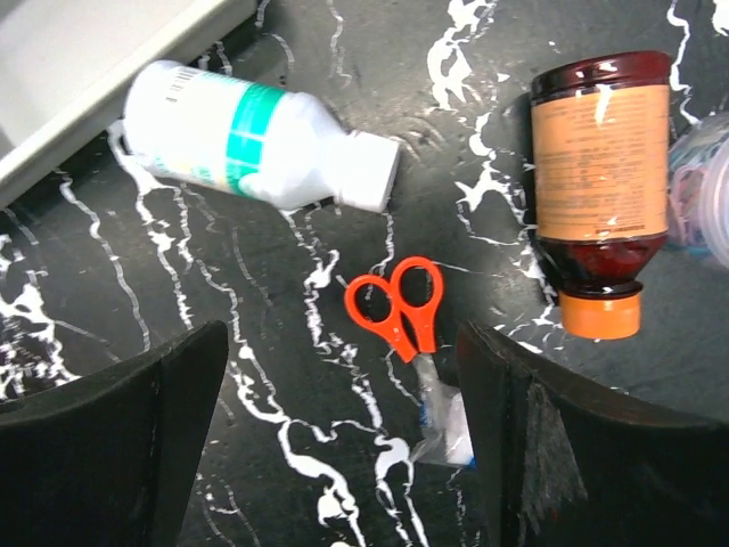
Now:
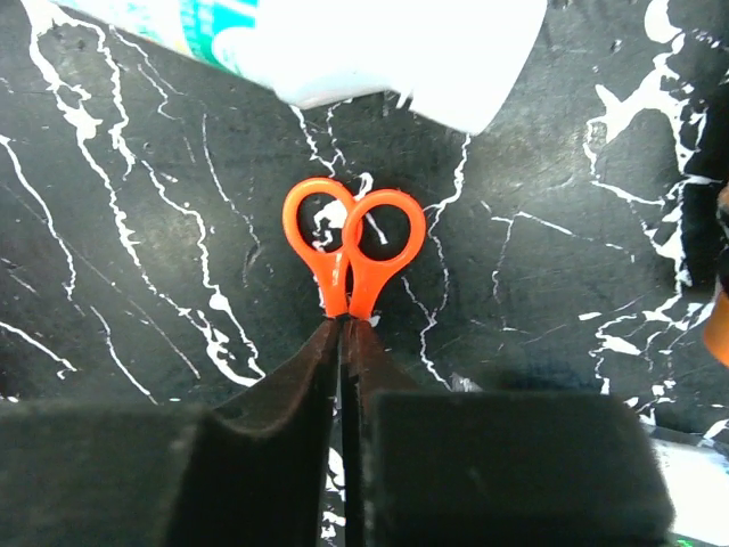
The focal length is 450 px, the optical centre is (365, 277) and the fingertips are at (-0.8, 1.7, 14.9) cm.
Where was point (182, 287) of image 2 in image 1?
[221, 344]
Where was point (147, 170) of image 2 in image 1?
[199, 265]
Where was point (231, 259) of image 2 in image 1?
[254, 319]
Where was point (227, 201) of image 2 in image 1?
[249, 279]
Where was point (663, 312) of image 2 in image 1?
[545, 318]
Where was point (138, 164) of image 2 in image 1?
[194, 262]
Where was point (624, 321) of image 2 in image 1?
[523, 328]
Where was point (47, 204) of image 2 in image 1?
[136, 296]
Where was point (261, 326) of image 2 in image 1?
[276, 368]
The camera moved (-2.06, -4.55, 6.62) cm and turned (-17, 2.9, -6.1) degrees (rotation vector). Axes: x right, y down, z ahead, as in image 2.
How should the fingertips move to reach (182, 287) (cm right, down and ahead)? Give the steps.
Match in image 1: (221, 344)
Lens distortion: small
Without the rotation = (221, 344) rotated by (17, -2.9, 6.1) degrees = (195, 192)
Disparity in y = 192 - 287 = -95 px
Pixels from centre = 192 - 277 = -85 px
Depth = (focal length * move down - pixels from centre * move ahead) / disparity = (450 * (-4.55) - (-85) * 6.62) / (-95) = (-2047.5 - (-562.7)) / (-95) = -1484.8 / (-95) = 15.6 cm
Right of the camera = (x - centre x) * depth / focal length = (182 - 365) * 15.6 / 450 = -6.3 cm
Down from the camera = (y - centre y) * depth / focal length = (287 - 277) * 15.6 / 450 = 0.3 cm
Offset = (right, down, depth) - fingertips = (-6.3, 0.3, 15.6) - (-0.8, 1.7, 14.9) = (-5.5, -1.4, 0.7) cm
Between the fingers? no
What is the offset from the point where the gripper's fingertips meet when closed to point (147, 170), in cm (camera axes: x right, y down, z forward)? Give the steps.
Match in image 1: (199, 265)
Lens distortion: small
Without the rotation = (199, 265) rotated by (17, -2.9, 6.1) degrees = (171, 104)
Disparity in y = 104 - 170 = -66 px
Pixels from centre = 104 - 277 = -173 px
Depth = (focal length * move down - pixels from centre * move ahead) / disparity = (450 * (-4.55) - (-173) * 6.62) / (-66) = (-2047.5 - (-1145.26)) / (-66) = -902.24 / (-66) = 13.7 cm
Right of the camera = (x - centre x) * depth / focal length = (147 - 365) * 13.7 / 450 = -6.6 cm
Down from the camera = (y - centre y) * depth / focal length = (170 - 277) * 13.7 / 450 = -3.3 cm
Offset = (right, down, depth) - fingertips = (-6.6, -3.3, 13.7) - (-0.8, 1.7, 14.9) = (-5.8, -5.0, -1.2) cm
Between the fingers? no
